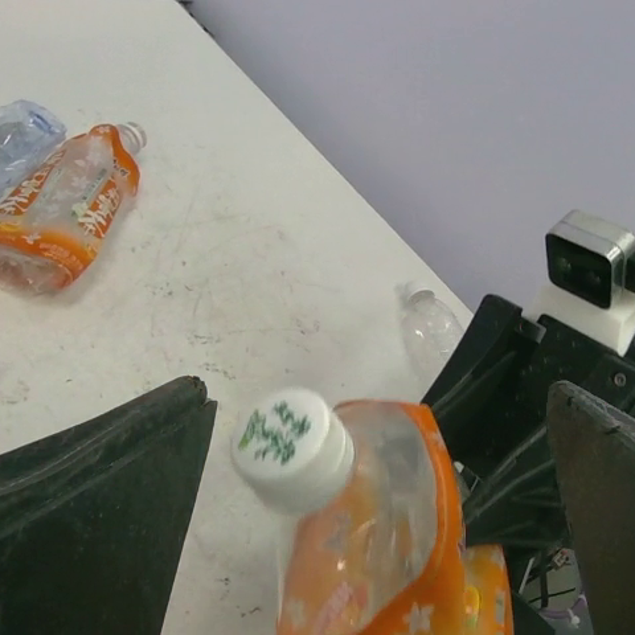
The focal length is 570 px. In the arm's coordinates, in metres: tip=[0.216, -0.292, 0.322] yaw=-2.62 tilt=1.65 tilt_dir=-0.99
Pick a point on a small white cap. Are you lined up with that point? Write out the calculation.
Small white cap: pixel (291, 443)
Going straight down, the gripper lands at: (342, 419)
Gap right in the picture: about -0.012 m
Gap up in the picture: about -0.011 m
Picture right, in the arm's axes = (cos(yaw), sin(yaw)) = (cos(-2.62), sin(-2.62)) = (-0.867, -0.498)
Picture up, in the arm's axes = (-sin(yaw), cos(yaw)) = (0.498, -0.867)
Move = gap right * picture right + gap up * picture up = -0.012 * (-0.867, -0.498) + (-0.011) * (0.498, -0.867) = (0.005, 0.016) m
Target = tip + move = (0.216, -0.292) + (0.005, 0.016) = (0.221, -0.276) m
Length of the move = sqrt(0.005^2 + 0.016^2) = 0.017 m
Lined up (within 0.02 m)? 0.017 < 0.02, so yes
